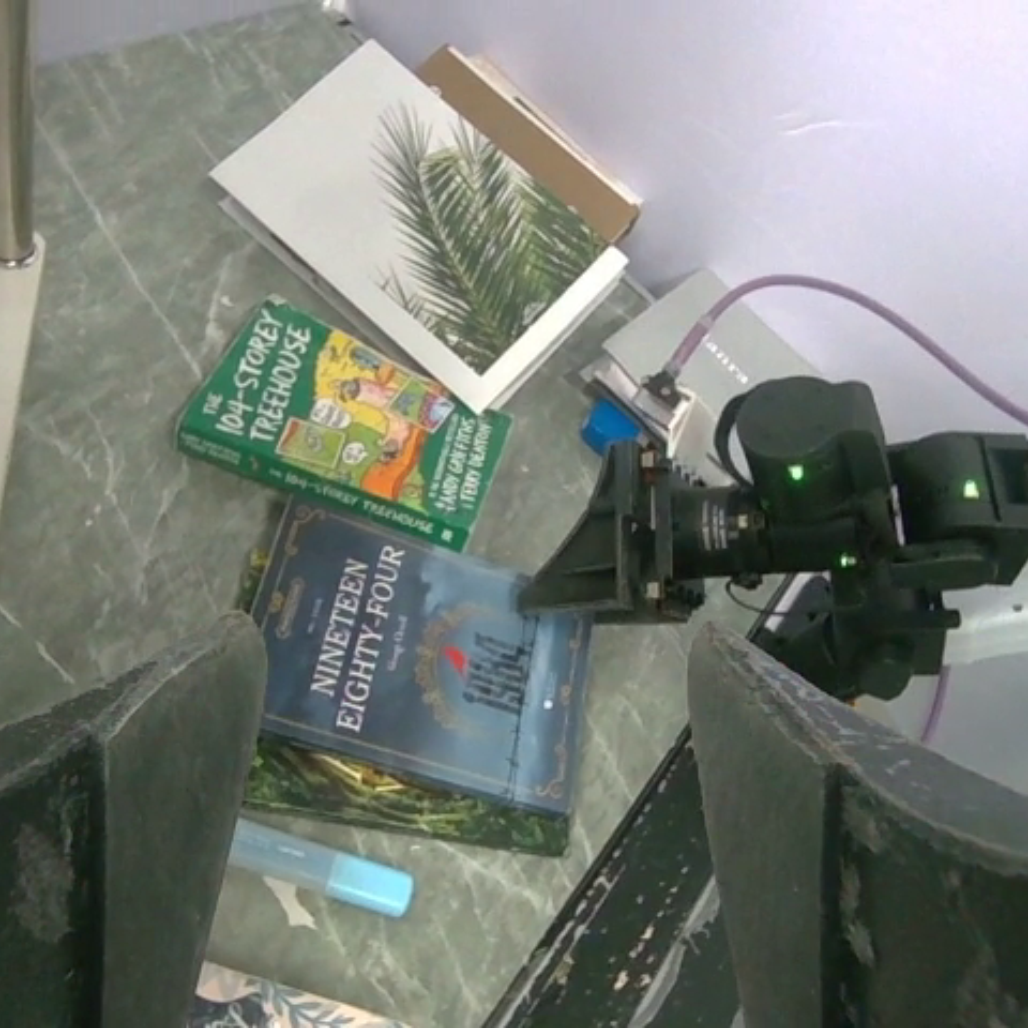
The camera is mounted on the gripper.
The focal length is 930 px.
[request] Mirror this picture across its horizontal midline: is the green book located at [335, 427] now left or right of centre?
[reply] Left
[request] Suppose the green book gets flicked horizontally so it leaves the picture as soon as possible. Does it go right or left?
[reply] Left
